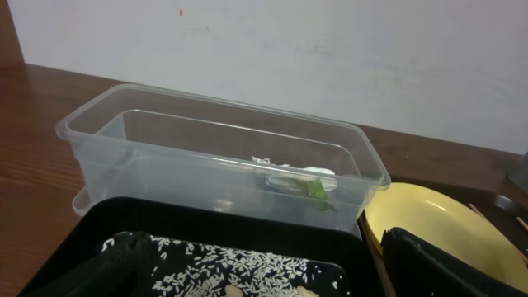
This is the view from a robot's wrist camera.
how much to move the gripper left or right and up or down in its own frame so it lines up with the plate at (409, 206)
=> 8.1 in to the right, then 6.7 in down
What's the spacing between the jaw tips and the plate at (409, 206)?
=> approx. 14.1 in
